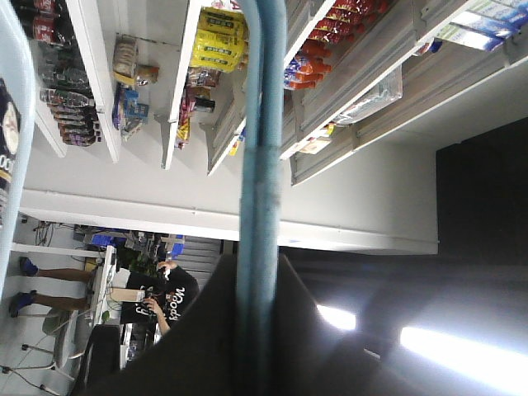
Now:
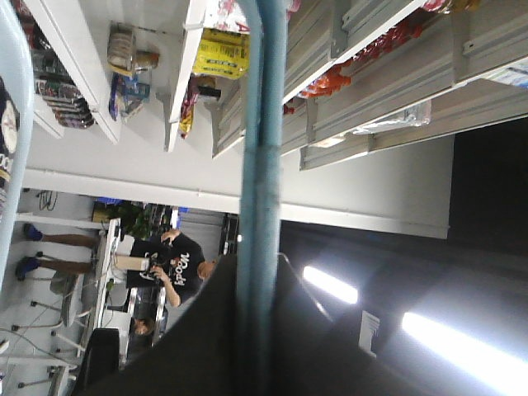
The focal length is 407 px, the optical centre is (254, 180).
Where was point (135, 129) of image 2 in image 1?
[134, 150]
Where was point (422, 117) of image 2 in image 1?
[396, 93]
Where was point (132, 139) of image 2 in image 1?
[130, 160]
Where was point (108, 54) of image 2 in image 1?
[113, 63]
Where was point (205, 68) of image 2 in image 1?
[202, 57]
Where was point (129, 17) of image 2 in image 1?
[133, 29]
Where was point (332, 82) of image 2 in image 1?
[315, 70]
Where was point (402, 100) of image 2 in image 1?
[376, 73]
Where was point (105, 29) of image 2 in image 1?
[112, 40]
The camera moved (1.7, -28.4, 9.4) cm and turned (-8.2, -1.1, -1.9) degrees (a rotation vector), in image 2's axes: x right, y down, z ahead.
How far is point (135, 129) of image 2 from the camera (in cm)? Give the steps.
Same point in image 1: (134, 150)
Lens distortion: small
Corrected for the turn = (134, 150) rotated by (8.2, 1.1, 1.9) degrees = (142, 87)
Disparity in y = 87 - 129 = -42 px
Pixels from centre = 87 - 180 = -93 px
Depth = (focal length × move down - pixels from centre × move ahead) / disparity = (407 × (-28.4) - (-93) × 9.4) / (-42) = (-11558.8 - (-874.2)) / (-42) = -10684.6 / (-42) = 254.4 cm
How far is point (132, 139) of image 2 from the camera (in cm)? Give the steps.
Same point in image 1: (130, 160)
Lens distortion: small
Corrected for the turn = (130, 160) rotated by (8.2, 1.1, 1.9) degrees = (138, 97)
Disparity in y = 97 - 139 = -42 px
Pixels from centre = 97 - 180 = -83 px
Depth = (focal length × move down - pixels from centre × move ahead) / disparity = (407 × (-28.4) - (-83) × 9.4) / (-42) = (-11558.8 - (-780.2)) / (-42) = -10778.6 / (-42) = 256.6 cm
